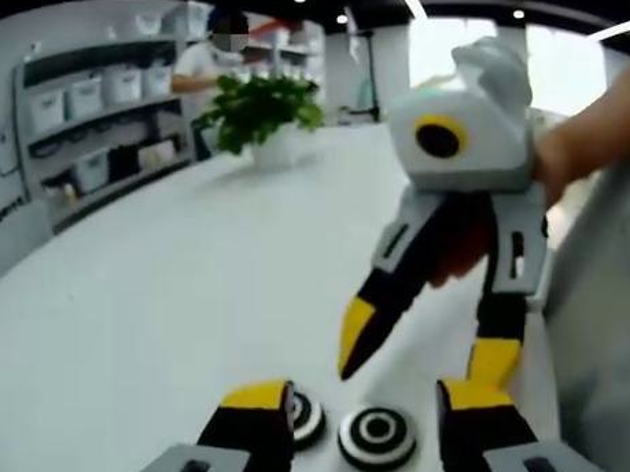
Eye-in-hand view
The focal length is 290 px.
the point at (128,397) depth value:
18.1 cm
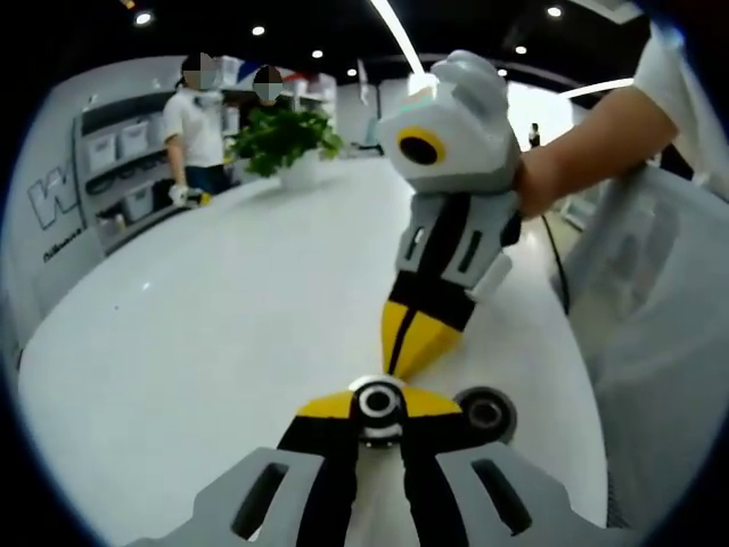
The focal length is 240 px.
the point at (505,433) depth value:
9.4 cm
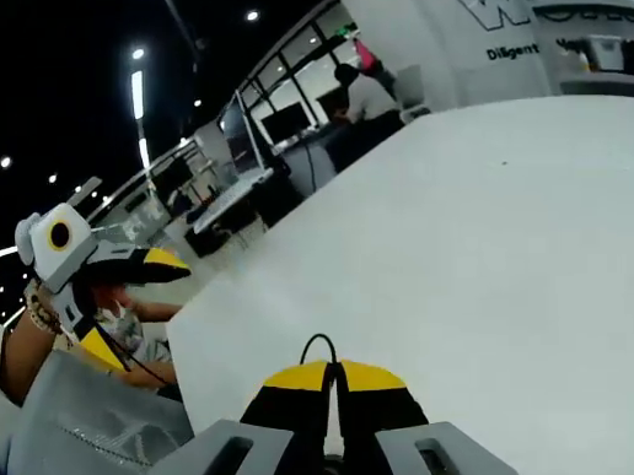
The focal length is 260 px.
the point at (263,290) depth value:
40.5 cm
